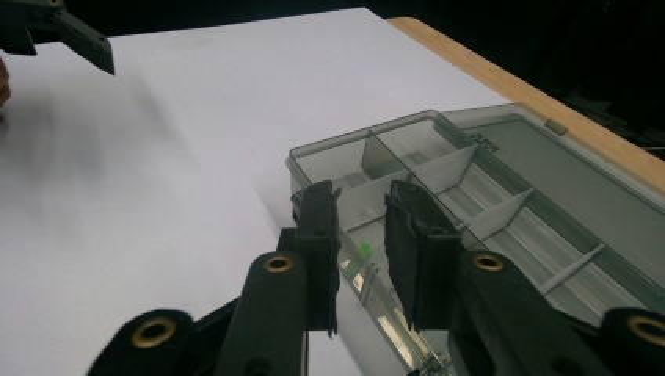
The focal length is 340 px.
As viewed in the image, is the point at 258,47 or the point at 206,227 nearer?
the point at 206,227

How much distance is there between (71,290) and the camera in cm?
18.9

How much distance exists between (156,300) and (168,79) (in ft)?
0.798

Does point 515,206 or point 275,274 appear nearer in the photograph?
point 275,274

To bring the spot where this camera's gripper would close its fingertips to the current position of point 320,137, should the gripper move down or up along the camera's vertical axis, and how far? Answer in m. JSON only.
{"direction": "up", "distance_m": 0.052}

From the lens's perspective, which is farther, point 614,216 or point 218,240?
point 614,216

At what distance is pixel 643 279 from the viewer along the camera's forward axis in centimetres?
17.7

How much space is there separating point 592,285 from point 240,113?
11.72 inches

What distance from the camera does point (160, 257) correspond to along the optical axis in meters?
0.208

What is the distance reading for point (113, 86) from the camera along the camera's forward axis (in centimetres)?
32.7

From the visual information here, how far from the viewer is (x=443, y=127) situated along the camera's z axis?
0.270 metres

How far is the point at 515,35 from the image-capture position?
4.239 ft

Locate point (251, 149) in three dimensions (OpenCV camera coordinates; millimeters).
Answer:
(-67, -32, 284)

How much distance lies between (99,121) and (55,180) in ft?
0.236

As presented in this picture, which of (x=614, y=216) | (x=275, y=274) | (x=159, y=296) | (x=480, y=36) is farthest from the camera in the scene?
(x=480, y=36)

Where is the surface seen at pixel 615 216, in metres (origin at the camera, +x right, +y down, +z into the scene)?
(0.220, 0.023, 0.263)

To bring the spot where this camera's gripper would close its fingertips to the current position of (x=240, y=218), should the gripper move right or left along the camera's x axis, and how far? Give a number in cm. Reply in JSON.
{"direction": "left", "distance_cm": 7.1}

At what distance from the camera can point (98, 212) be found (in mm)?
226

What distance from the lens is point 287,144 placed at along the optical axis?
11.49 inches

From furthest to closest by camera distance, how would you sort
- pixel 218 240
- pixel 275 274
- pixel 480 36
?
pixel 480 36, pixel 218 240, pixel 275 274

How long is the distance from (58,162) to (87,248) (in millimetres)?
92

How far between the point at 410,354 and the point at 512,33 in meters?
1.474

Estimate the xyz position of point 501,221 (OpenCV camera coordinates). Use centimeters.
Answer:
(11.4, 2.3, 23.0)

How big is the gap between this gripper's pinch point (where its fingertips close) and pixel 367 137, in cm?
14.7

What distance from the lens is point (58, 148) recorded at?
0.264 meters

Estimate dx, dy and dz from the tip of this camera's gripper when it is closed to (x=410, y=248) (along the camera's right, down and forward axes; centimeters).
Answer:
(0.9, 0.7, -3.4)

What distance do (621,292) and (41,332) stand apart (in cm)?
31.4
